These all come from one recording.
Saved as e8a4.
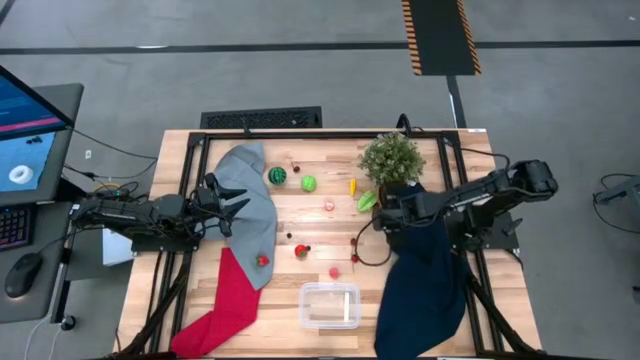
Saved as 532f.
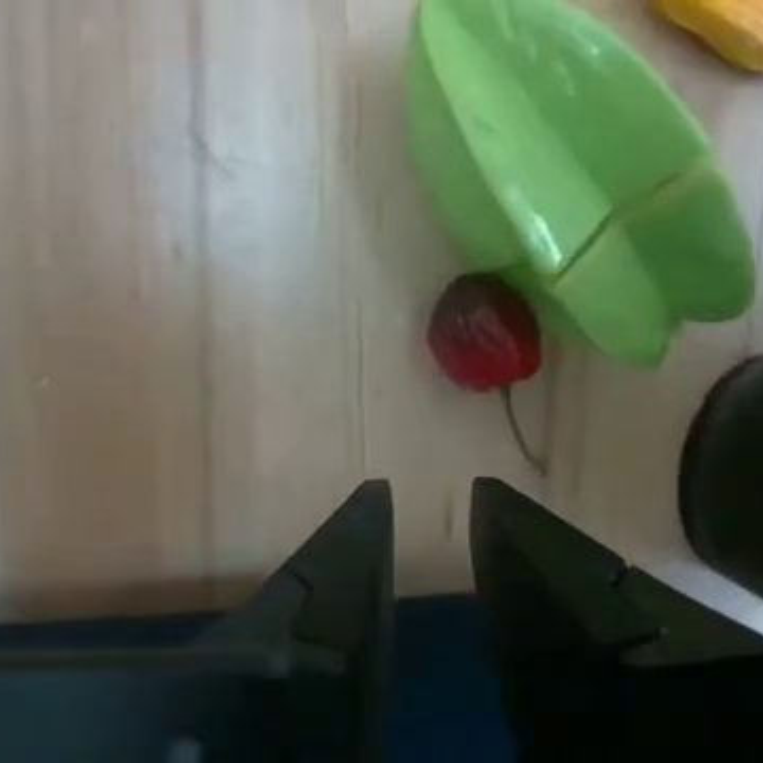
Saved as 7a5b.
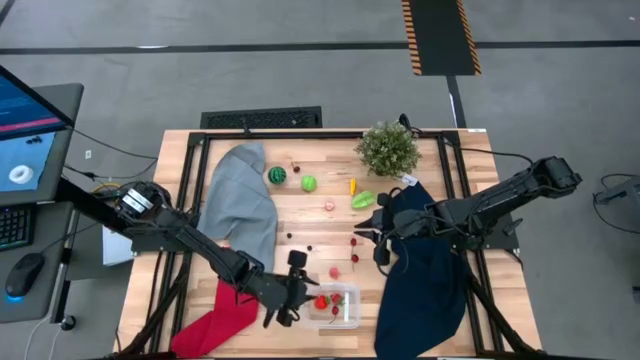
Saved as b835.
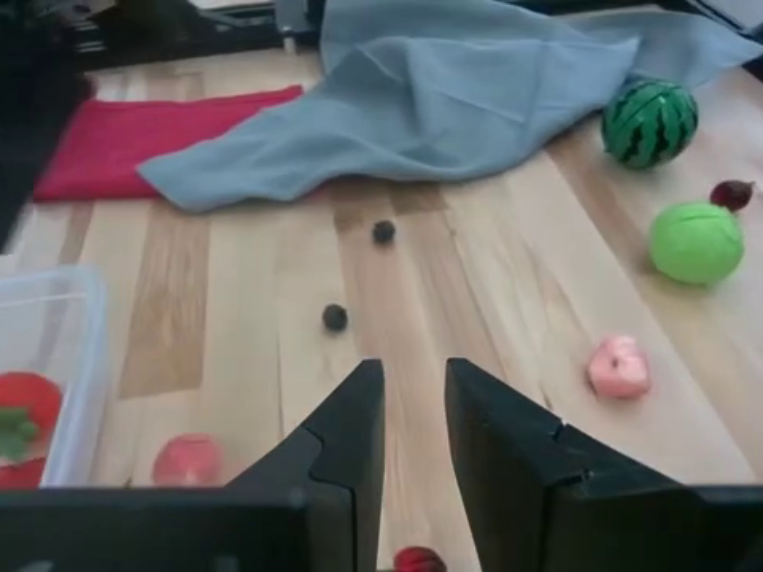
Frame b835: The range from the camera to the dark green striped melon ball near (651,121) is 13.7 in.
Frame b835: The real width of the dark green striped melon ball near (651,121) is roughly 2.3 in.
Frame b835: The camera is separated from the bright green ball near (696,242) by 11.6 in.
